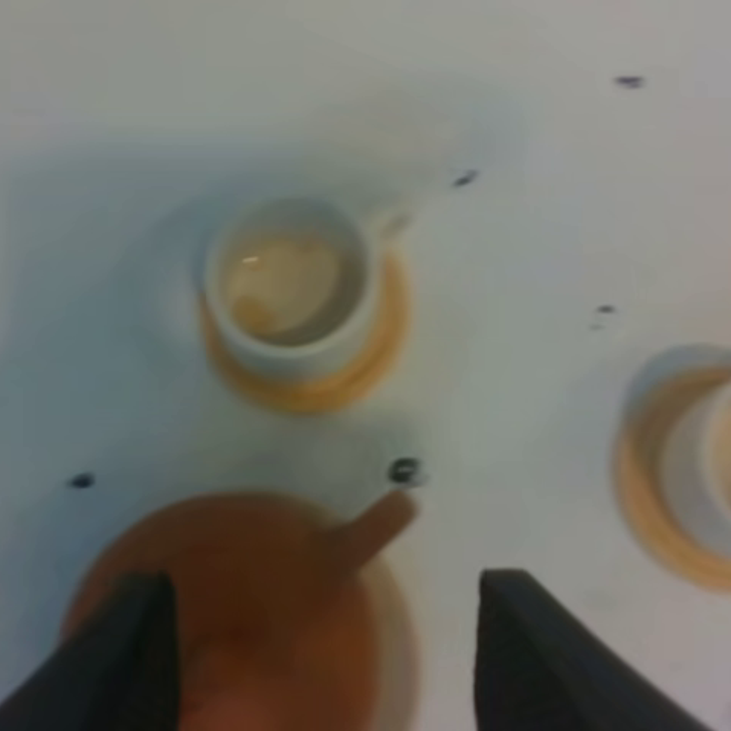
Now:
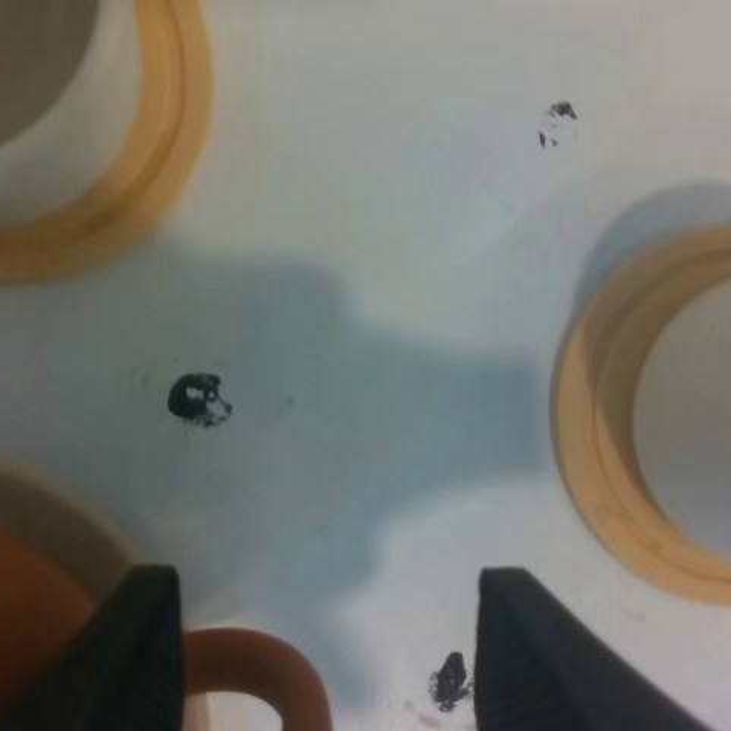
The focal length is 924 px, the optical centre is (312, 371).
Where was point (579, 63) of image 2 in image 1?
[611, 284]
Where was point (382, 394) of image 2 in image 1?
[511, 468]
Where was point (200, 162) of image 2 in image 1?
[403, 346]
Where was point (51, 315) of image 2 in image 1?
[327, 428]
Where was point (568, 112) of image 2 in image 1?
[611, 310]
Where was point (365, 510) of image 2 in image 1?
[505, 535]
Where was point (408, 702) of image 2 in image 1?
hidden
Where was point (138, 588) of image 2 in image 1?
on the gripper
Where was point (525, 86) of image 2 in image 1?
[581, 298]
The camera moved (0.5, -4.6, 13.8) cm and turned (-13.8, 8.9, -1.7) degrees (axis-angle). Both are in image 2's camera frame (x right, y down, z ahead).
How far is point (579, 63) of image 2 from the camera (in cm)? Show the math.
Match in image 1: (611, 284)
Lens distortion: small
Corrected for the turn = (611, 284) rotated by (13.8, -8.9, 1.7) degrees = (475, 64)
Parallax in x = 475 - 579 = -104 px
Pixels from centre = 475 - 312 = 163 px
Depth = (focal length · move right - pixels from centre · move ahead) / parallax = (924 · 0.5 - 163 · 13.8) / (-104) = (462 - 2249.4) / (-104) = -1787.4 / (-104) = 17.2 cm
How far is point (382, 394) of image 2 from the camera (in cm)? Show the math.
Match in image 1: (511, 468)
Lens distortion: small
Corrected for the turn = (511, 468) rotated by (13.8, -8.9, 1.7) degrees = (365, 248)
Parallax in y = 248 - 394 = -146 px
Pixels from centre = 248 - 371 = -123 px
Depth = (focal length · move down - pixels from centre · move ahead) / parallax = (924 · (-4.6) - (-123) · 13.8) / (-146) = (-4250.4 - (-1697.4)) / (-146) = -2553 / (-146) = 17.5 cm
